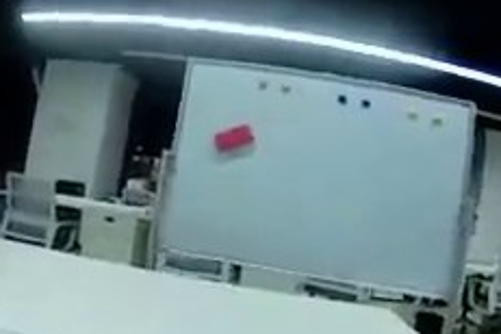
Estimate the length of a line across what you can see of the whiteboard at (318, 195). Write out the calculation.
Real size: about 59.0 cm
Edges: (305, 273), (338, 79)
Size in the image = sqrt((338 - 305)^2 + (273 - 79)^2) = 197 px
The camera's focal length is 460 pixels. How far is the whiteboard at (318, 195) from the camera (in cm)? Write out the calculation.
Distance from the camera = focal length * real size / size in the image = 460 * 59.0 / 197 = 137.8 cm
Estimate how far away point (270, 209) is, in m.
1.328
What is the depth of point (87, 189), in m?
5.825
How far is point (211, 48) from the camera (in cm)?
511.6
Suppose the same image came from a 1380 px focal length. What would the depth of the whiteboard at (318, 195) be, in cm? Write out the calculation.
Distance from the camera = focal length * real size / size in the image = 1380 * 59.0 / 197 = 413.3 cm
